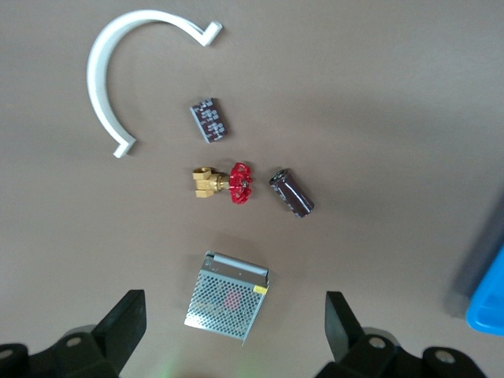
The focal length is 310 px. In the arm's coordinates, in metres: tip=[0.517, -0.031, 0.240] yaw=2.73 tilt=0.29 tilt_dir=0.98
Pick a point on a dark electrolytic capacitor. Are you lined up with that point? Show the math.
Dark electrolytic capacitor: at (292, 192)
Where the gripper would land: (256, 169)
Offset right in the picture: about 0.045 m
Offset up in the picture: about -0.022 m
Picture right, in the arm's axes = (cos(yaw), sin(yaw)) = (cos(2.73), sin(2.73)) = (-0.916, 0.400)
Picture up, in the arm's axes = (-sin(yaw), cos(yaw)) = (-0.400, -0.916)
Move = offset right * picture right + offset up * picture up = 0.045 * (-0.916, 0.400) + (-0.022) * (-0.400, -0.916) = (-0.032, 0.038) m
Goal = tip + move = (0.517, -0.031) + (-0.032, 0.038) = (0.485, 0.007) m
Distance to move = sqrt((-0.032)^2 + 0.038^2) = 0.050 m
Lined up (within 0.02 m)? 0.050 >= 0.02, so no
